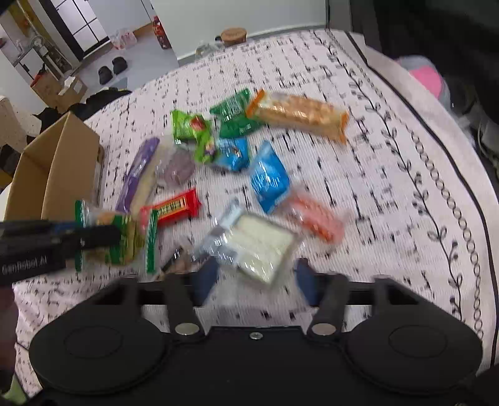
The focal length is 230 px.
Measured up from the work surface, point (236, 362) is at 5.5 in.
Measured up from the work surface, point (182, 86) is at 0.0 in.
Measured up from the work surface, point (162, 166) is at 0.8 in.
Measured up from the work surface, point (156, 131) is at 0.0 in.
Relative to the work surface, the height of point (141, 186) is 0.7 in.
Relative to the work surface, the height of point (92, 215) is 3.1 in.
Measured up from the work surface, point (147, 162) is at 0.9 in.
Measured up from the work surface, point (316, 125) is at 0.6 in.
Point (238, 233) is 0.8 in above the work surface.
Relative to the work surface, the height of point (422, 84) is 1.0 in.
